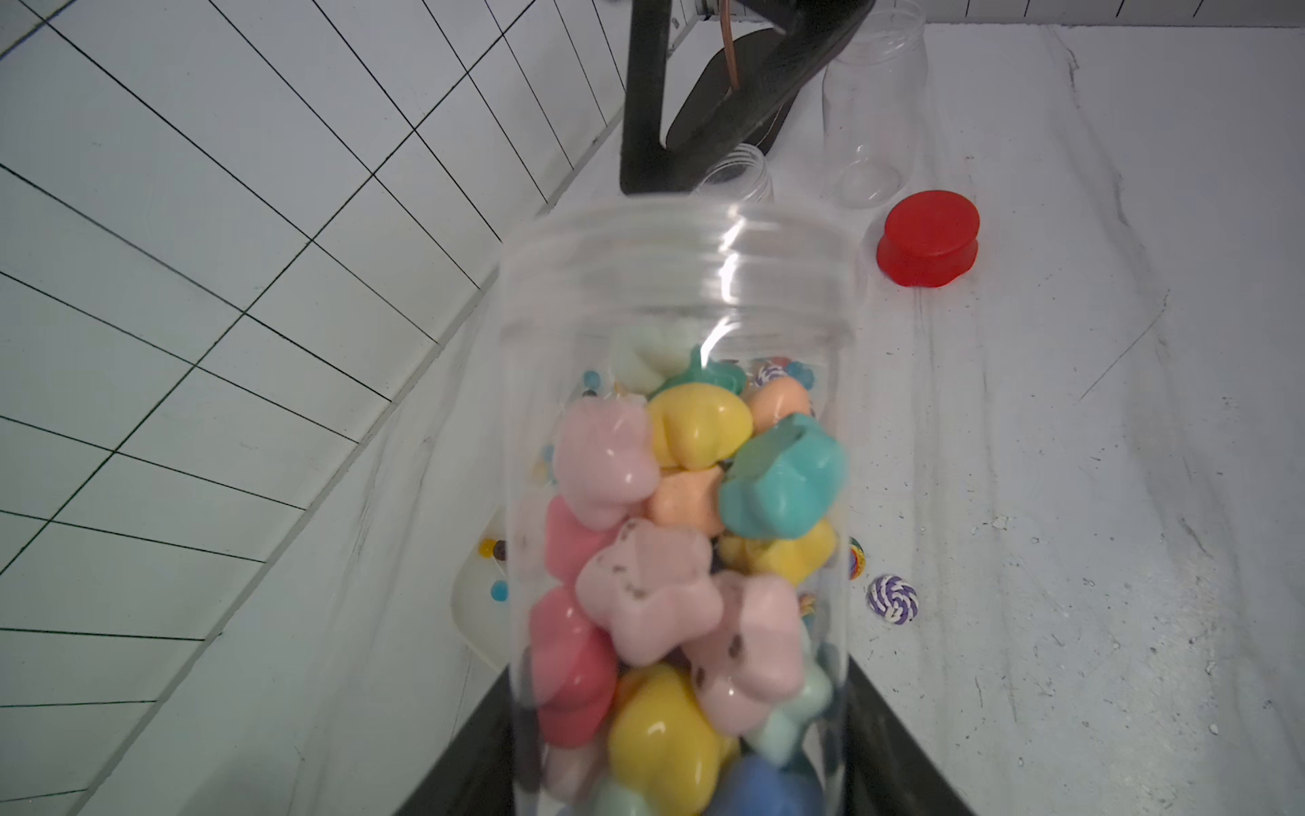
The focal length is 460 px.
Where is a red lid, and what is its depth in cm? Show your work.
Location: (931, 228)
Edges: (926, 286), (929, 191)
Span in the image = sqrt((929 - 926)^2 + (286 - 191)^2) = 95 px
Actual span ≈ 6.8 cm
Distance from the camera = focal length * actual span / span in the image = 460 * 6.8 / 95 = 32.9 cm
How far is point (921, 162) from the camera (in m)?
0.406
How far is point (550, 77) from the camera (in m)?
0.521
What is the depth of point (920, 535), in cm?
28.4
